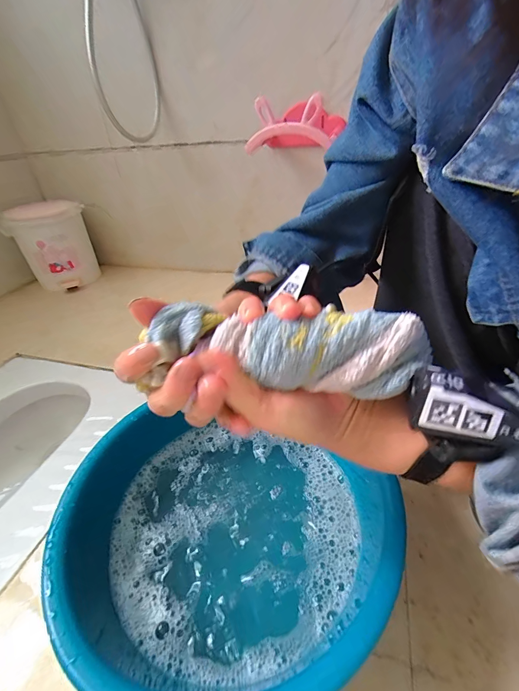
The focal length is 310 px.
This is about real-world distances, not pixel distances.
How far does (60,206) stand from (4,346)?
0.528m

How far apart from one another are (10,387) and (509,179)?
89.6cm

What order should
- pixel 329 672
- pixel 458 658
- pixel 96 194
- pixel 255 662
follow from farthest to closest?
pixel 96 194 → pixel 458 658 → pixel 255 662 → pixel 329 672

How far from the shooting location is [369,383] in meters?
0.188

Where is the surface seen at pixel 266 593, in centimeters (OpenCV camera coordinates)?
(0.7, 24.9, 31.0)

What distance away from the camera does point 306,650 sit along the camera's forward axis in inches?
10.69

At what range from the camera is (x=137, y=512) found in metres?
0.380

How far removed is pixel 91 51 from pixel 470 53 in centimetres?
96.5

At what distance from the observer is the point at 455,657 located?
0.980 ft

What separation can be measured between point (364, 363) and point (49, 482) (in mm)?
568

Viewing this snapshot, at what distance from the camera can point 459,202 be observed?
194 millimetres

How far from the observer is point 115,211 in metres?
1.079

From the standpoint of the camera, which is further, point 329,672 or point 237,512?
point 237,512

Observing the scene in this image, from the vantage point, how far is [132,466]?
1.353ft

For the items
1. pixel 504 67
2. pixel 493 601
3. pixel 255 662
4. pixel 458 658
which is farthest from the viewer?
pixel 493 601

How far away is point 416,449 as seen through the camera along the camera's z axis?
19.6cm

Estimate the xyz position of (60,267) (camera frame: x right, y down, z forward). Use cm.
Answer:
(-67.6, -26.6, 107.4)

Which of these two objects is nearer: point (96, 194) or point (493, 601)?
point (493, 601)

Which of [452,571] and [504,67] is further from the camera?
[452,571]

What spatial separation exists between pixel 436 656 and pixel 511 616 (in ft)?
0.309

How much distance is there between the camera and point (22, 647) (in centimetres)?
33.9

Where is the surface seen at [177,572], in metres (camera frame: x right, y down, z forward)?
(-0.086, 0.241, 0.330)

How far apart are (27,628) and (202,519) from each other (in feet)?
0.723
